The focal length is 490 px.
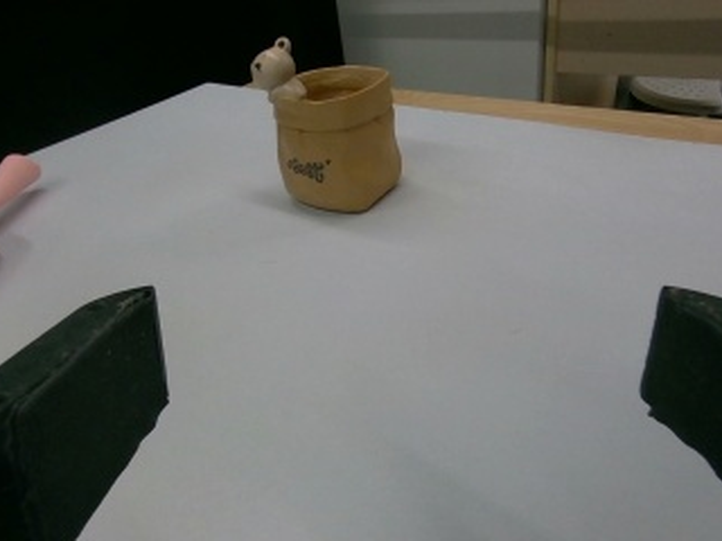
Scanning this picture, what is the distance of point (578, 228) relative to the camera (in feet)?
0.892

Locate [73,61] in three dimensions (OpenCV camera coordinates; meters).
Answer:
(-0.655, -0.475, 1.103)

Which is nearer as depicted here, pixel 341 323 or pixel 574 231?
pixel 341 323

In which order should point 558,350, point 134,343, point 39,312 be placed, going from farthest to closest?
point 39,312 > point 558,350 > point 134,343

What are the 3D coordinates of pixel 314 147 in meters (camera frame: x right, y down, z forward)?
(-0.029, -0.076, 0.302)

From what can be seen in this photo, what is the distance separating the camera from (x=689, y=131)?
0.389m

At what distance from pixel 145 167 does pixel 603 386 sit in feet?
1.402

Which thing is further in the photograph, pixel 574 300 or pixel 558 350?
pixel 574 300

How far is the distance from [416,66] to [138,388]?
1685mm

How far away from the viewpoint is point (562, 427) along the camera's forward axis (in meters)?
0.177

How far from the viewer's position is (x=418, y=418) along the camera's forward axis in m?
0.190

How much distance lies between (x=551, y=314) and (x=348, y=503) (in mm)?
122

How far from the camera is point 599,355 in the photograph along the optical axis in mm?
200

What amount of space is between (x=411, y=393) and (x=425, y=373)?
12 millimetres

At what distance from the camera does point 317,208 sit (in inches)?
13.39

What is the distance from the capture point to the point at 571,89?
58.67 inches

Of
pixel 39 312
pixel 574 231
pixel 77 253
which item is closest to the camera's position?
pixel 574 231

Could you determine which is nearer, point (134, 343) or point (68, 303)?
point (134, 343)

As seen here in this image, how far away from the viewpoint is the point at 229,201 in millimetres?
372

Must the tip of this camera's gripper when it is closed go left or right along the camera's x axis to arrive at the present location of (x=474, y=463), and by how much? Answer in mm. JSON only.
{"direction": "right", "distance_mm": 32}

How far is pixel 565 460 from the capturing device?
0.546 feet

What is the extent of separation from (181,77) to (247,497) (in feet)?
4.450

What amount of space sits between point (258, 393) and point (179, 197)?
9.35 inches

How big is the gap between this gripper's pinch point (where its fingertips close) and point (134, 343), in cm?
5.6

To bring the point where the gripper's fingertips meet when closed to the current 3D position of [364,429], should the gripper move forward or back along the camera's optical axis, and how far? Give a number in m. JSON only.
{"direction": "forward", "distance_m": 0.077}

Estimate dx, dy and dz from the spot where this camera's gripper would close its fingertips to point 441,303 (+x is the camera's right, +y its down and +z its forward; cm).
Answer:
(3.1, 1.0, 12.9)

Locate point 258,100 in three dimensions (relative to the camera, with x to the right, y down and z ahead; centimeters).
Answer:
(-12.2, -20.2, 58.0)
